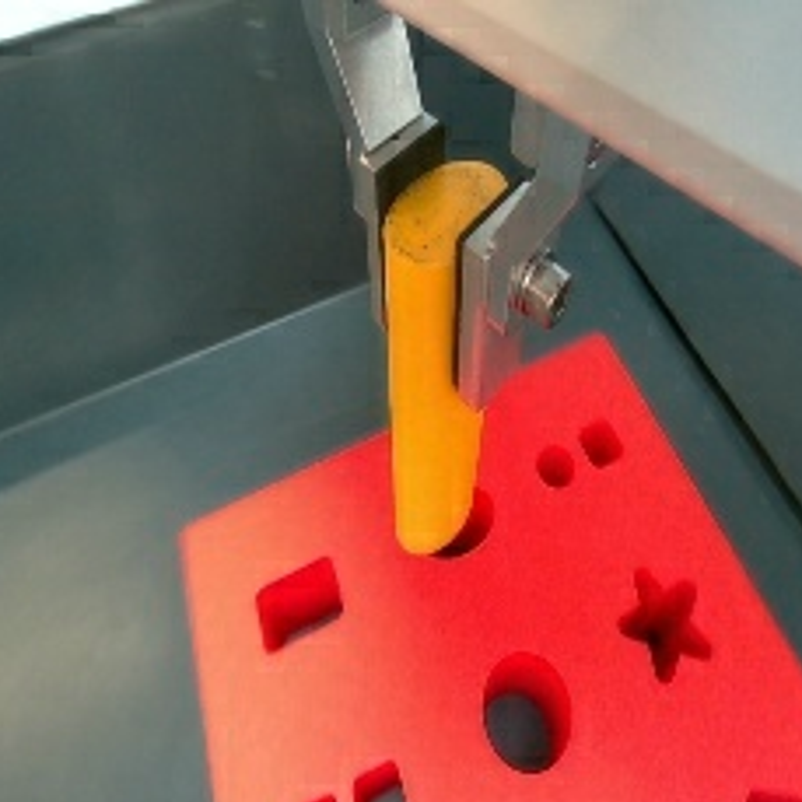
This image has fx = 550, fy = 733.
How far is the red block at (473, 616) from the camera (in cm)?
23.5
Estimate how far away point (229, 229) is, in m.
0.34
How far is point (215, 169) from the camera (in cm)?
31.7
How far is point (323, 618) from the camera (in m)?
0.28
